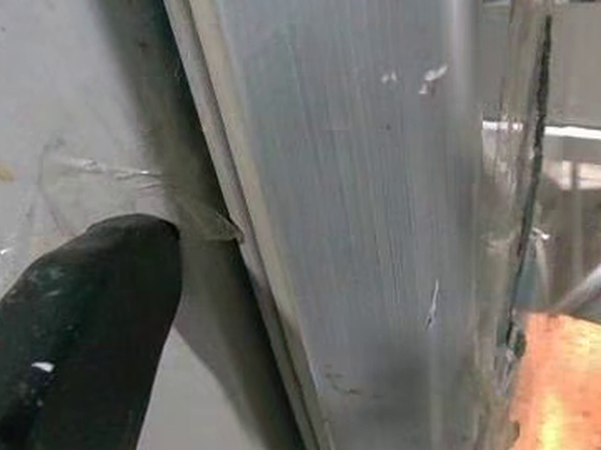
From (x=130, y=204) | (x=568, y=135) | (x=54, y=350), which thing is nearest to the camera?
(x=54, y=350)

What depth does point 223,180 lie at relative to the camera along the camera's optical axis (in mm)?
99

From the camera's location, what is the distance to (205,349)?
13.1 cm

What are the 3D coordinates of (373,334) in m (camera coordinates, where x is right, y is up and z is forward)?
(0.011, -0.016, 0.100)

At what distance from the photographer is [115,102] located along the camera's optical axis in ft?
0.292

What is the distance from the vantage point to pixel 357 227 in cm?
9.9

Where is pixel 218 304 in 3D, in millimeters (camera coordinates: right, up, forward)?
(-14, -14, 120)

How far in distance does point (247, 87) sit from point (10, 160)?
3.4 centimetres

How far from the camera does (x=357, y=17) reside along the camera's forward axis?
78 millimetres

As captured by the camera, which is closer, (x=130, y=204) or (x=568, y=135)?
(x=130, y=204)

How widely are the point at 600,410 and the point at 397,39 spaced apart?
0.733 meters

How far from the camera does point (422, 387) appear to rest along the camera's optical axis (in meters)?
0.112

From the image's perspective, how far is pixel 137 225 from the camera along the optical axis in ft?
0.320

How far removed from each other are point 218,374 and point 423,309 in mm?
55

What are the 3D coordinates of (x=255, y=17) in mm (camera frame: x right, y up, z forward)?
(-5, 24, 78)

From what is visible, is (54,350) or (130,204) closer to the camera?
(54,350)

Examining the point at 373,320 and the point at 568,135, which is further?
the point at 568,135

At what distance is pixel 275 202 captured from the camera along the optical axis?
96mm

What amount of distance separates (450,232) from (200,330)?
0.183 feet

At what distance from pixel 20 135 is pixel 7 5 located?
0.017 m

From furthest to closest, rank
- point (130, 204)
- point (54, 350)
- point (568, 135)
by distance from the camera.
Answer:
point (568, 135), point (130, 204), point (54, 350)

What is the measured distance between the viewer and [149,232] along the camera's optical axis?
99 mm

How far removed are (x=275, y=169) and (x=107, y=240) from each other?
2.4 centimetres
